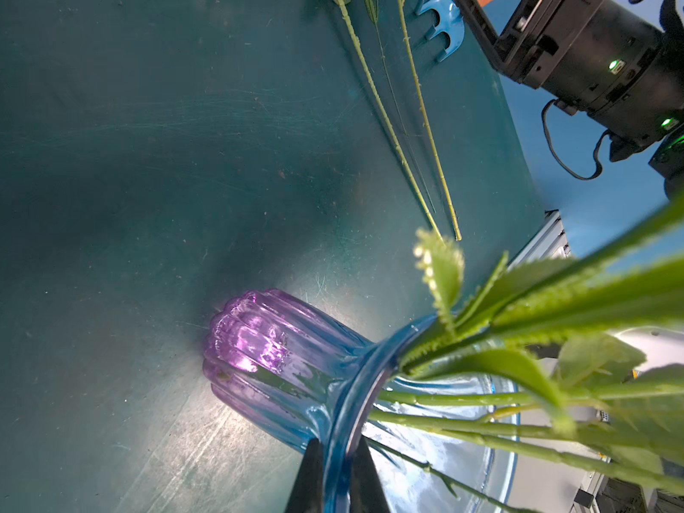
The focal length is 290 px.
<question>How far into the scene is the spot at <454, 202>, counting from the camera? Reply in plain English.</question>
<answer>Somewhere near 447 millimetres.</answer>
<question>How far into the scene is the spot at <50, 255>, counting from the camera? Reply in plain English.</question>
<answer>Somewhere near 207 millimetres.</answer>
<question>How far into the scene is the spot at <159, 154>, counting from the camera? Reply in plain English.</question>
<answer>Somewhere near 249 millimetres.</answer>
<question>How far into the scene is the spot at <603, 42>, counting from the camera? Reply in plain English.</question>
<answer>Somewhere near 208 millimetres.</answer>
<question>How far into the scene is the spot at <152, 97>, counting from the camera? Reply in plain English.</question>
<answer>Somewhere near 249 millimetres.</answer>
